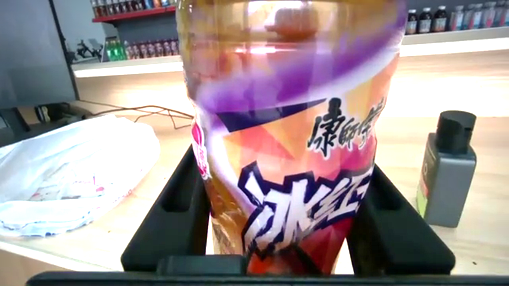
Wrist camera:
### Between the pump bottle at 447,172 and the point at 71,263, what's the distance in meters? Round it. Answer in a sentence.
The direct distance between the pump bottle at 447,172 and the point at 71,263 works out to 0.44 meters.

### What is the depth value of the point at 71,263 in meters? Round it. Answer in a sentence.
The camera sees the point at 71,263 at a depth of 0.30 meters.

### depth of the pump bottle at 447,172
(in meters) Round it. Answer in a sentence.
The range from the camera to the pump bottle at 447,172 is 0.27 meters.

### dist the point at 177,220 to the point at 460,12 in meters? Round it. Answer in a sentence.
The distance from the point at 177,220 to the point at 460,12 is 1.93 meters.

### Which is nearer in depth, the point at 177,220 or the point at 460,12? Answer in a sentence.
Looking at the point at 177,220 and the point at 460,12, what sits nearer the lens is the point at 177,220.

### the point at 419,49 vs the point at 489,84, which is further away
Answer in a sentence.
Of the point at 419,49 and the point at 489,84, the more distant from the viewpoint is the point at 489,84.

